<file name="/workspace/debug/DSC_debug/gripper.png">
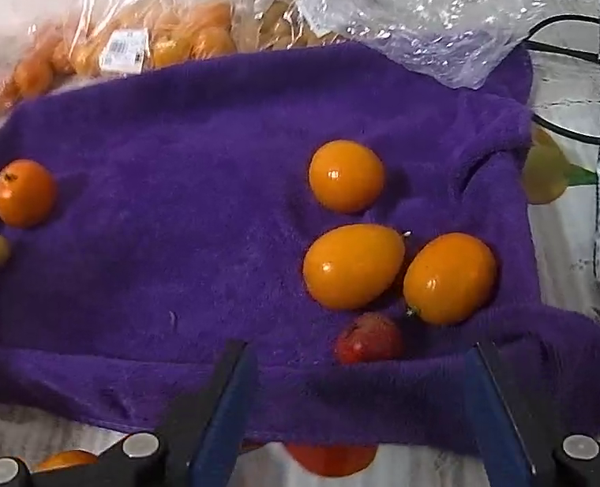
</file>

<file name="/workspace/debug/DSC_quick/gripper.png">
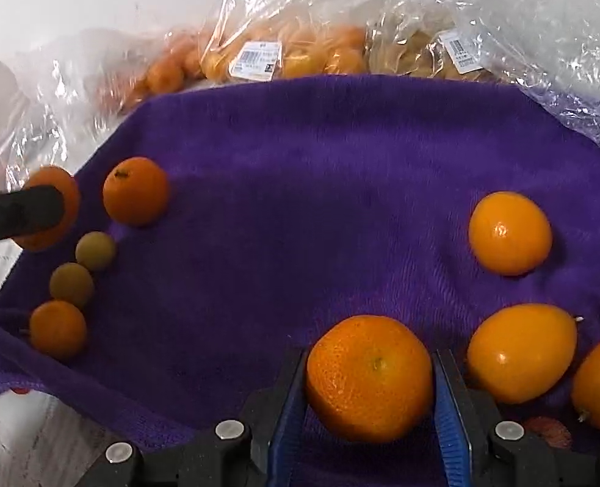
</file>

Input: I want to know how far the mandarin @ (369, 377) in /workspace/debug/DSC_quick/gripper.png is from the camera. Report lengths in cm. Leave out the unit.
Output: 9.7
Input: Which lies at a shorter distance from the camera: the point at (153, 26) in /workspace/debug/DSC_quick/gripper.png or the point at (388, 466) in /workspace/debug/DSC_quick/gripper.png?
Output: point at (388, 466) in /workspace/debug/DSC_quick/gripper.png
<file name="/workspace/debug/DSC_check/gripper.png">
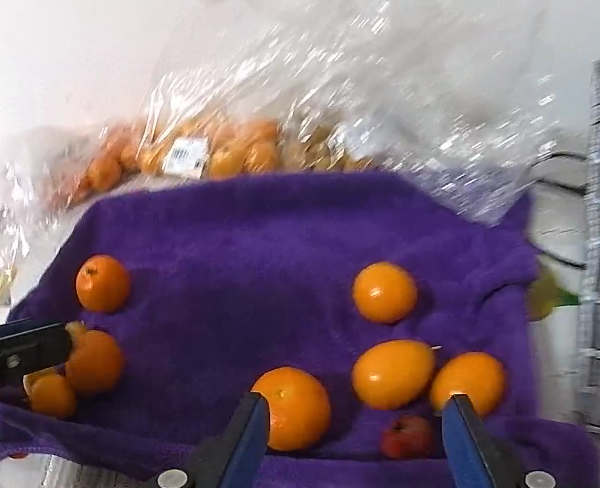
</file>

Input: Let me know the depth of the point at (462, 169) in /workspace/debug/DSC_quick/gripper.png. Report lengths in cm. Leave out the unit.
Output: 18.3
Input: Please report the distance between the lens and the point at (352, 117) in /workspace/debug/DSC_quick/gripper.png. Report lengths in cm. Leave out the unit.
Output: 21.9
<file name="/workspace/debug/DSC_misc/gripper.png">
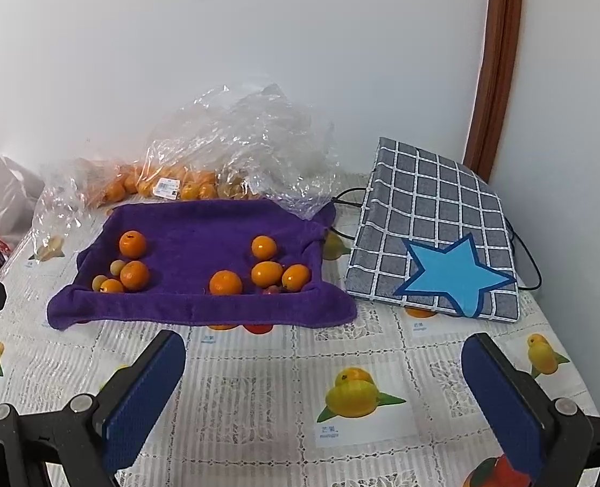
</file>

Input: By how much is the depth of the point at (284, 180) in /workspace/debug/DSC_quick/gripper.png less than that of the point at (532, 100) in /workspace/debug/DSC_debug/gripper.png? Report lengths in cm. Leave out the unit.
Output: 5.2
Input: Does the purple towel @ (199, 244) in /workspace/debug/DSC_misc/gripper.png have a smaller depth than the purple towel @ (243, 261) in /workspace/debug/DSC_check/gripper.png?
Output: Nope.
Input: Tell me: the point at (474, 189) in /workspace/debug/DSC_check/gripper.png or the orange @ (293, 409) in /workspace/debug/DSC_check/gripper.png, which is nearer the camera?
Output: orange @ (293, 409) in /workspace/debug/DSC_check/gripper.png
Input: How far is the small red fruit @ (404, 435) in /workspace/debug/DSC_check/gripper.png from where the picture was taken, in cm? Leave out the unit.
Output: 15.7
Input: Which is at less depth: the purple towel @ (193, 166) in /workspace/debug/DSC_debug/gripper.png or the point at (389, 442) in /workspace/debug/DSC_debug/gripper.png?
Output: point at (389, 442) in /workspace/debug/DSC_debug/gripper.png
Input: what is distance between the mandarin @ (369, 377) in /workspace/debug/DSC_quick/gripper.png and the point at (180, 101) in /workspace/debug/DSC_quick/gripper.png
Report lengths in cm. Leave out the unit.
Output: 24.0
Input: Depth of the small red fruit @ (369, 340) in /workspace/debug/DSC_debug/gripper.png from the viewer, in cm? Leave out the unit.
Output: 16.4
